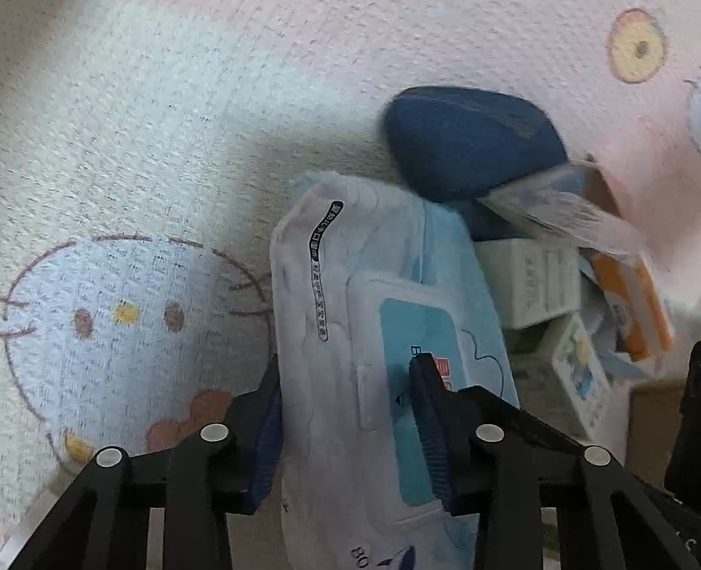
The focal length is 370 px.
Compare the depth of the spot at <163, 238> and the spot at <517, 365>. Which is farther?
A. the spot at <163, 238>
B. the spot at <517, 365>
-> B. the spot at <517, 365>
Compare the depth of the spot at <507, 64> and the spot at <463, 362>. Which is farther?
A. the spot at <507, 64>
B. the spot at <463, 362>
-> A. the spot at <507, 64>
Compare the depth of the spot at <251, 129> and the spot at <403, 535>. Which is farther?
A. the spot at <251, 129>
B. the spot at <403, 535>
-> A. the spot at <251, 129>
